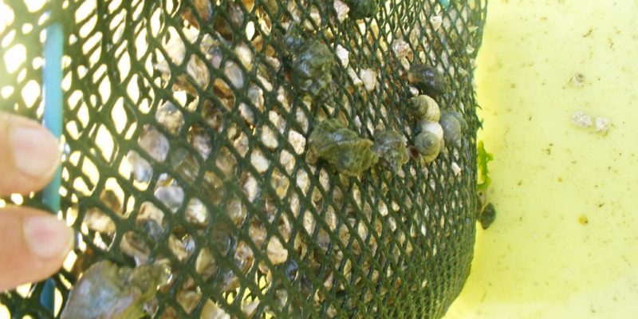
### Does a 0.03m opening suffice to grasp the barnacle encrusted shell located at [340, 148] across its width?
yes

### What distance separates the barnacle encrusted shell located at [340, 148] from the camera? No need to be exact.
Measured from the camera, the barnacle encrusted shell located at [340, 148] is 29cm away.

